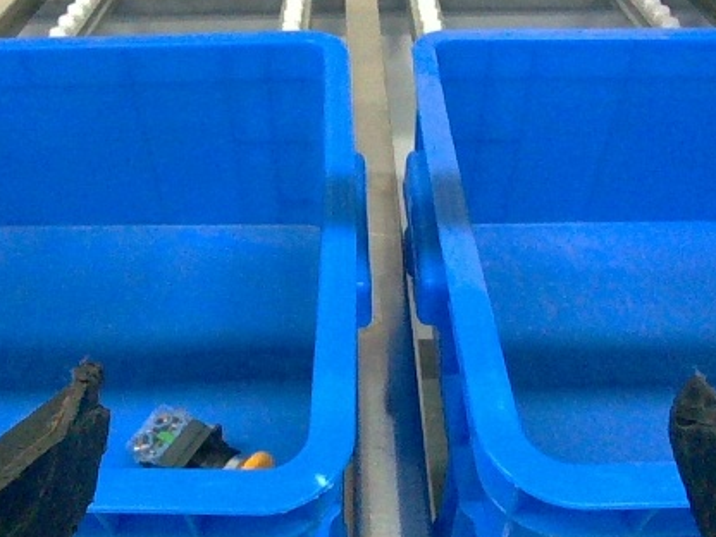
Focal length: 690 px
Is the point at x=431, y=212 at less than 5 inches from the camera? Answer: No.
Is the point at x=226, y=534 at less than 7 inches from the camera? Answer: No.
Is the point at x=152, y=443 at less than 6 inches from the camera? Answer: No.
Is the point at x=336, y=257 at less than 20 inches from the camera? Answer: Yes.
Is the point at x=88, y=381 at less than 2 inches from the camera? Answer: No.
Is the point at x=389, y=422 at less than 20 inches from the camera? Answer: Yes.
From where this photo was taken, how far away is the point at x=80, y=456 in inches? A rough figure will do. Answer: 4
